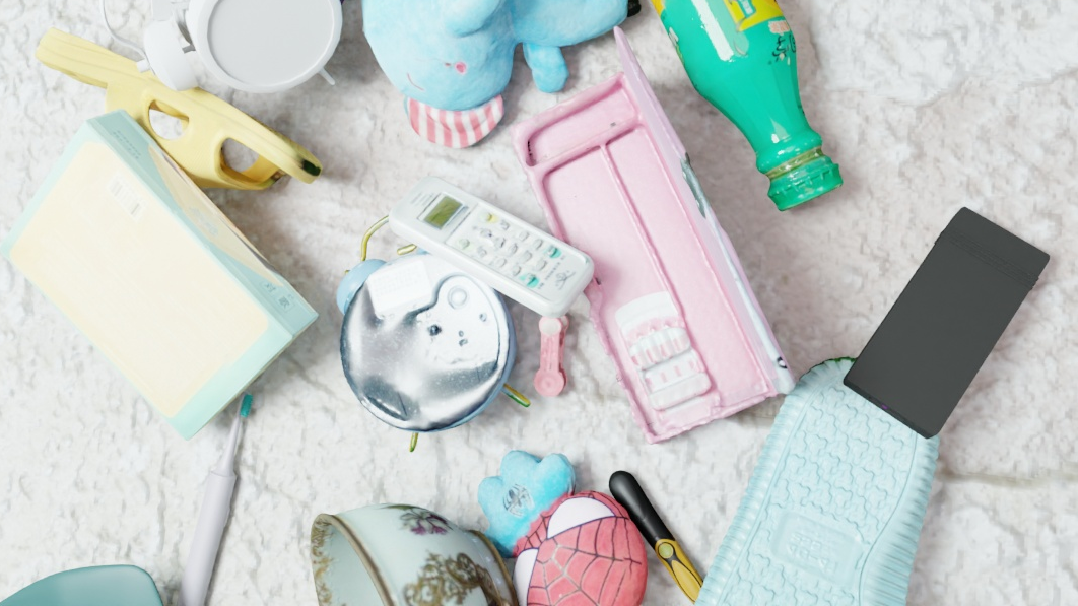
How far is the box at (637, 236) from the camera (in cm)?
56.7
